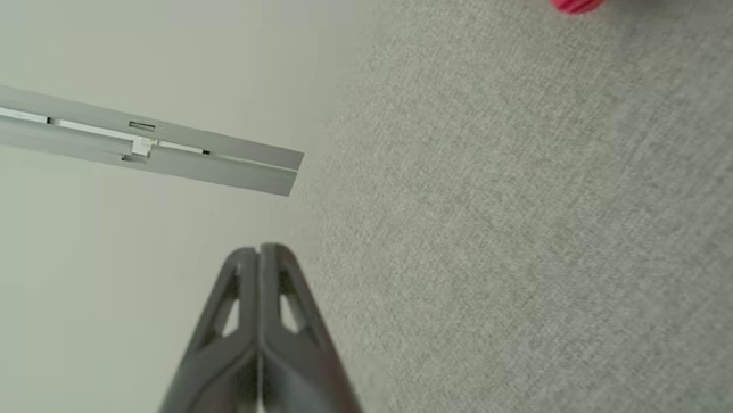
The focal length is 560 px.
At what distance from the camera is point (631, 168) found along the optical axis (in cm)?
17.7

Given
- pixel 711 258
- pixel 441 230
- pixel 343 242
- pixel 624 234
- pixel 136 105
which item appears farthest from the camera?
pixel 136 105

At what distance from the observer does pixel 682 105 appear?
0.550 feet

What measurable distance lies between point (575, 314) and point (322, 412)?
0.432 ft

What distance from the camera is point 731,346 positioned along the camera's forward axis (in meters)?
0.146

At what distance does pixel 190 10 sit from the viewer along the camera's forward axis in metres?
0.674

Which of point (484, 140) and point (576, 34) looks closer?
point (576, 34)

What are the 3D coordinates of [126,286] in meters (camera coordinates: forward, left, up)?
(0.839, 0.377, -0.128)

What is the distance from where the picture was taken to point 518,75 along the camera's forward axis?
0.225 m

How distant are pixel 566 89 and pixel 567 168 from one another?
28 millimetres

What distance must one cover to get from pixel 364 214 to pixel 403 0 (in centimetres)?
12.4

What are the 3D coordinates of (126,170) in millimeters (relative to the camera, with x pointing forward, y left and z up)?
(747, 335, 52)

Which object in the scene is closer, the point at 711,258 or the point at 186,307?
the point at 711,258

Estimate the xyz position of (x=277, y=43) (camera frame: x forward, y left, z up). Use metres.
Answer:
(0.729, 0.115, 0.212)

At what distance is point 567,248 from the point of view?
0.626ft

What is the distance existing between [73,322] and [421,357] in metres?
0.791

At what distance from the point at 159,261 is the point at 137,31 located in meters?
0.353

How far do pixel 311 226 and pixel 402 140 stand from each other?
0.394 feet

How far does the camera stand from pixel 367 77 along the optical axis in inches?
13.85

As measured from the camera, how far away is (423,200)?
26.3 centimetres

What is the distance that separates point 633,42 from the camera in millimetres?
185

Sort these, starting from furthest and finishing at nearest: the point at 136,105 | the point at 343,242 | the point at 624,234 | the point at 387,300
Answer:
the point at 136,105 > the point at 343,242 > the point at 387,300 > the point at 624,234
